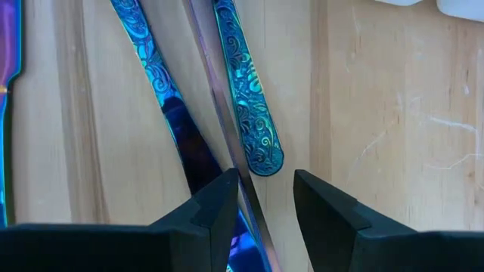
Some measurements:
Operator: does the gripper's pointing line pass within 2.7 cm of the patterned handle at pixel (259,138)
Answer yes or no.
Robot: Yes
Operator: Where does the rainbow knife at pixel (13,17) sit, left or right, with respect to the gripper?
Robot: Left
Operator: With 1 cm more along my pointing direction, would I still be short of the rainbow knife at pixel (13,17)? Answer yes or no.
Robot: Yes
Operator: Vertically, in the tool's frame, how far is it from the tool tip's line to the rainbow knife at pixel (13,17)? A rough figure will do.
Robot: Up: 7 cm
